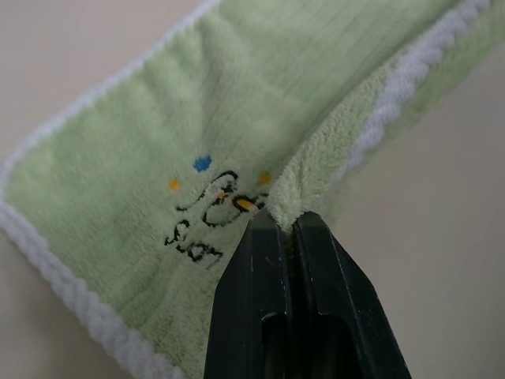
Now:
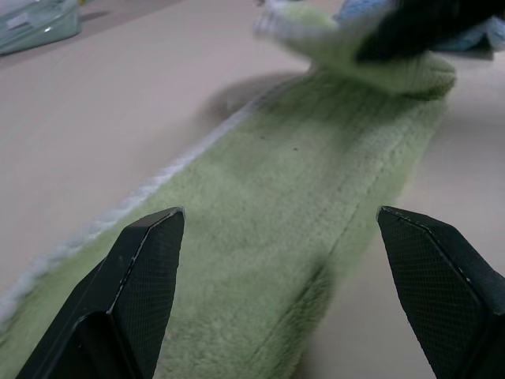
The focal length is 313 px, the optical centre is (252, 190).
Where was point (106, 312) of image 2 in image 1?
on the gripper
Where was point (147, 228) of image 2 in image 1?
on the gripper
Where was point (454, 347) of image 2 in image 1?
on the gripper
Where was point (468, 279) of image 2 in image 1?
on the gripper
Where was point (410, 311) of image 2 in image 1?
on the gripper
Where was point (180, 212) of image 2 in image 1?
on the gripper
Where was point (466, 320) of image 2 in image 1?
on the gripper
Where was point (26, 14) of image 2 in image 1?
out of view
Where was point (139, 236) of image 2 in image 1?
on the gripper
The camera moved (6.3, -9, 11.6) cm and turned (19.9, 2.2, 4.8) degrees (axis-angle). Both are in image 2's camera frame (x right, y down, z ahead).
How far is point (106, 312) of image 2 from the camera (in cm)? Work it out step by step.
Same point in image 1: it moves with the camera, so can't triangulate
Estimated depth ≈ 5.5 cm
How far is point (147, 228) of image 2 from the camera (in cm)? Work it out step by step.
Same point in image 1: it moves with the camera, so can't triangulate
Estimated depth ≈ 7.6 cm
